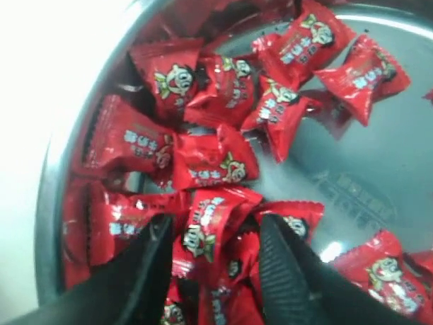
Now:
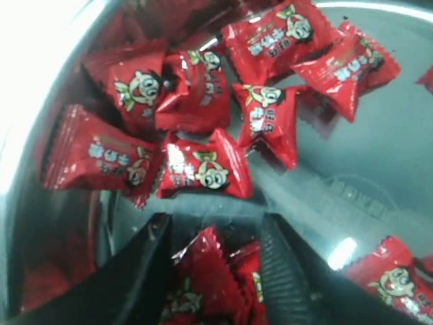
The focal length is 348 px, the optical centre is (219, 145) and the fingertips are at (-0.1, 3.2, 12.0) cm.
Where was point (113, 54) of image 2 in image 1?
[156, 48]
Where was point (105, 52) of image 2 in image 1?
[149, 45]
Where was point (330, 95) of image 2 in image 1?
[348, 101]
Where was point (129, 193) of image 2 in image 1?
[155, 175]
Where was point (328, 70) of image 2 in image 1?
[347, 78]
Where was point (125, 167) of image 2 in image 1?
[154, 152]
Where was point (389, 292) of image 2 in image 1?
[379, 277]
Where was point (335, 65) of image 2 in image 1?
[354, 74]
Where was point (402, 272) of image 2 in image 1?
[392, 262]
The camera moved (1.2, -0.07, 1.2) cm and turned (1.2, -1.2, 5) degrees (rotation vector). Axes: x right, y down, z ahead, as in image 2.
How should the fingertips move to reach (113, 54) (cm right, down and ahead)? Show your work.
In image 1: (156, 48)
Lens distortion: small
Without the rotation = (156, 48) rotated by (-1.2, 1.2, -5) degrees = (156, 62)
Parallax in x = 156 - 113 = 43 px
Pixels from centre = 156 - 219 = -63 px
Depth = (focal length · move right - pixels from centre · move ahead) / parallax = (348 · 1.2 - (-63) · 1.2) / 43 = (417.6 - (-75.6)) / 43 = 493.2 / 43 = 11.5 cm
Right of the camera = (x - centre x) · depth / focal length = (113 - 219) · 11.5 / 348 = -3.5 cm
Down from the camera = (y - centre y) · depth / focal length = (54 - 145) · 11.5 / 348 = -3.0 cm
From the fingertips = (right, down, depth) - fingertips = (-3.5, -3.0, 11.5) - (-0.1, 3.2, 12.0) = (-3.4, -6.2, -0.5) cm
Would closing now pinch that exact spot? no
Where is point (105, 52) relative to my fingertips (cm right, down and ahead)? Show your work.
In image 1: (149, 45)
Lens distortion: small
Without the rotation = (149, 45) rotated by (-1.2, 1.2, -5) degrees = (149, 59)
Parallax in x = 149 - 105 = 44 px
Pixels from centre = 149 - 219 = -70 px
Depth = (focal length · move right - pixels from centre · move ahead) / parallax = (348 · 1.2 - (-70) · 1.2) / 44 = (417.6 - (-84)) / 44 = 501.6 / 44 = 11.4 cm
Right of the camera = (x - centre x) · depth / focal length = (105 - 219) · 11.4 / 348 = -3.7 cm
Down from the camera = (y - centre y) · depth / focal length = (52 - 145) · 11.4 / 348 = -3.0 cm
From the fingertips = (right, down, depth) - fingertips = (-3.7, -3.0, 11.4) - (-0.1, 3.2, 12.0) = (-3.6, -6.2, -0.6) cm
Would closing now pinch that exact spot? no
